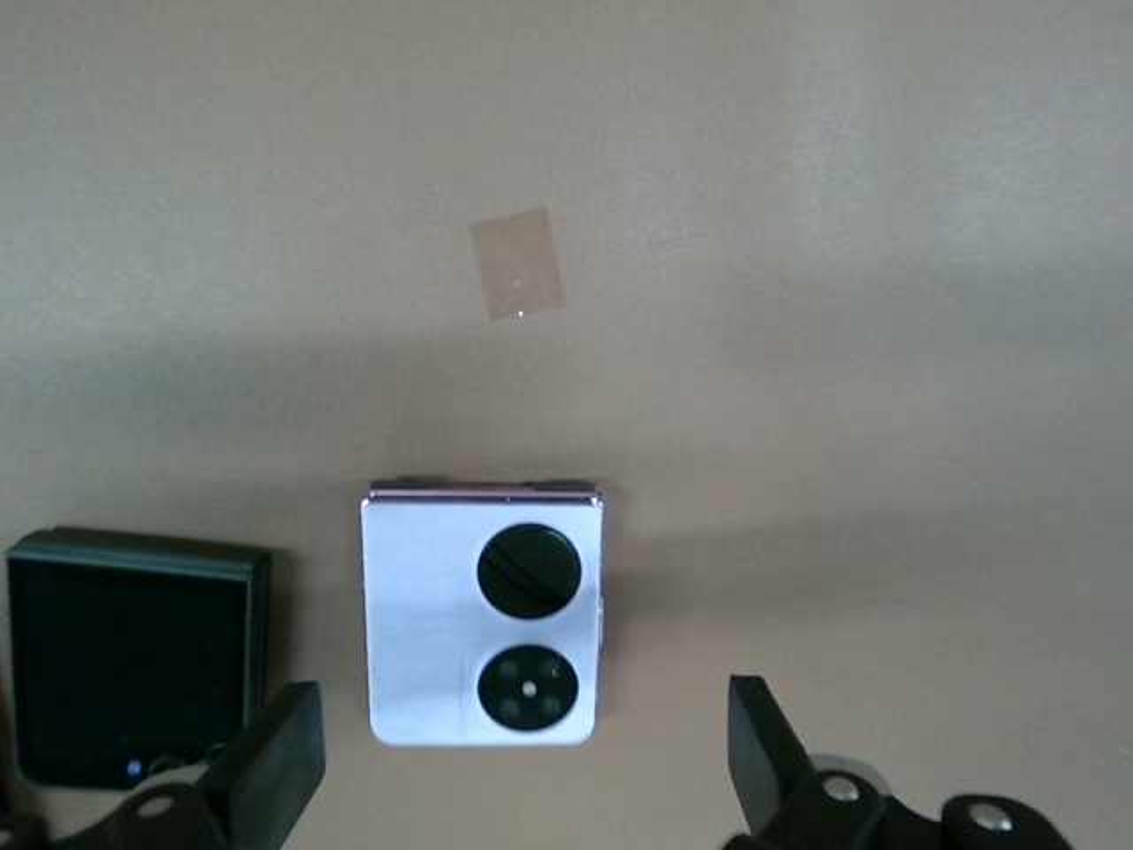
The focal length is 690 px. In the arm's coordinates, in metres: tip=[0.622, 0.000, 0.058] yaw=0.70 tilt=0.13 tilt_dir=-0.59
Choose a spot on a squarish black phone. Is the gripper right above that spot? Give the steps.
Squarish black phone: pixel (135, 652)
Going straight down, the gripper lands at: (532, 599)
Error right in the picture ~ -0.125 m
Error up in the picture ~ -0.015 m
Picture right, in the arm's axes = (cos(yaw), sin(yaw)) = (cos(0.70), sin(0.70)) = (0.765, 0.644)
Picture up, in the arm's axes = (-sin(yaw), cos(yaw)) = (-0.644, 0.765)
Move = error right * picture right + error up * picture up = -0.125 * (0.765, 0.644) + (-0.015) * (-0.644, 0.765) = (-0.086, -0.092) m
Goal = tip + move = (0.622, 0.000) + (-0.086, -0.092) = (0.536, -0.092) m
Length of the move = sqrt((-0.086)**2 + (-0.092)**2) = 0.126 m
Lined up (within 0.02 m)? 0.126 >= 0.02, so no
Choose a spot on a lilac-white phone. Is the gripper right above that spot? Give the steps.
Lilac-white phone: pixel (482, 613)
Going straight down, the gripper lands at: (532, 599)
Error right in the picture ~ -0.016 m
Error up in the picture ~ -0.005 m
Picture right, in the arm's axes = (cos(yaw), sin(yaw)) = (cos(0.70), sin(0.70)) = (0.765, 0.644)
Picture up, in the arm's axes = (-sin(yaw), cos(yaw)) = (-0.644, 0.765)
Move = error right * picture right + error up * picture up = -0.016 * (0.765, 0.644) + (-0.005) * (-0.644, 0.765) = (-0.009, -0.014) m
Goal = tip + move = (0.622, 0.000) + (-0.009, -0.014) = (0.613, -0.014) m
Length of the move = sqrt((-0.009)**2 + (-0.014)**2) = 0.017 m
Lined up (within 0.02 m)? 0.017 < 0.02, so yes
